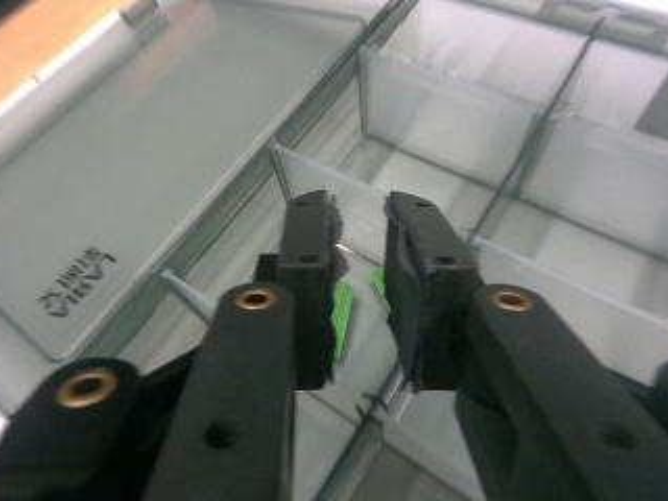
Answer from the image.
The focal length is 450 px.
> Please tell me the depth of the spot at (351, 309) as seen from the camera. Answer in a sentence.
From the viewpoint of this photo, the spot at (351, 309) is 15.1 cm away.
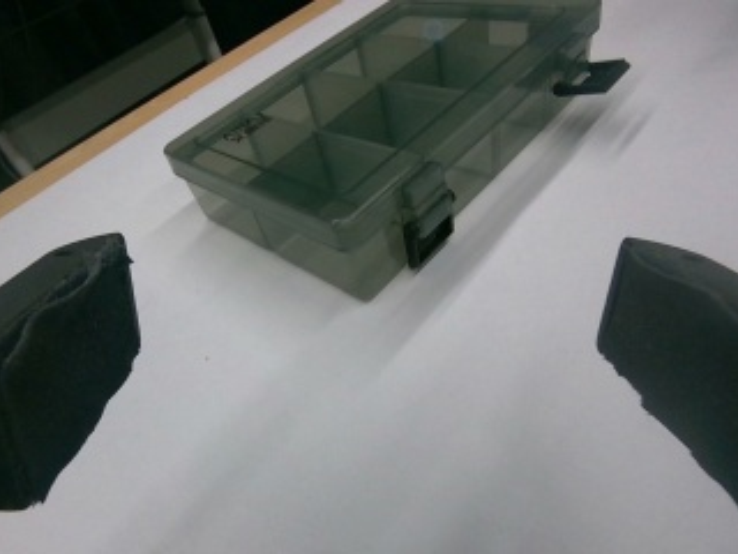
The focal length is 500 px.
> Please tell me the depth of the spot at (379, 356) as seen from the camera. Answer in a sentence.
From the viewpoint of this photo, the spot at (379, 356) is 19.0 cm away.
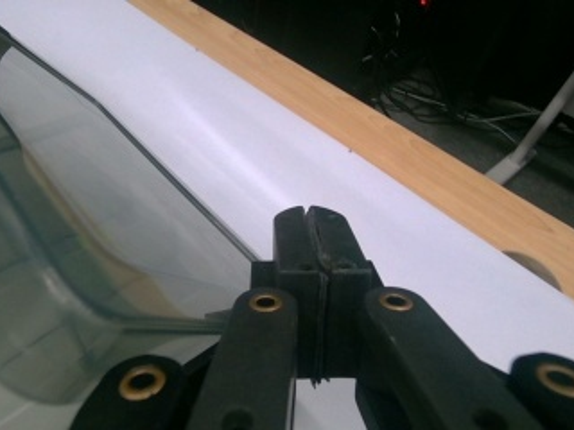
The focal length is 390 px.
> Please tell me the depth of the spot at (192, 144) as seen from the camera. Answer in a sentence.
From the viewpoint of this photo, the spot at (192, 144) is 29.5 cm away.
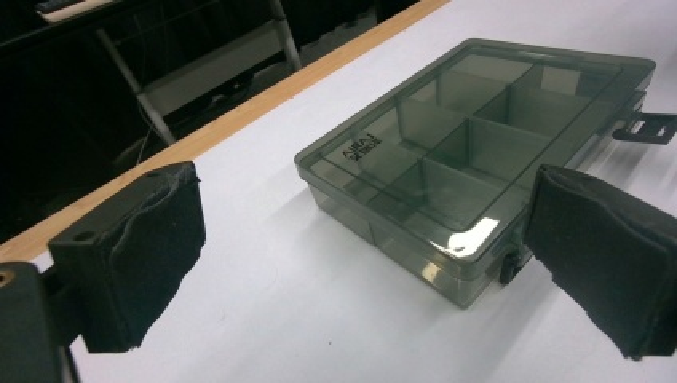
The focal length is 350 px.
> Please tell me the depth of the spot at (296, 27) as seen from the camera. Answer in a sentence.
From the viewpoint of this photo, the spot at (296, 27) is 207.9 cm away.
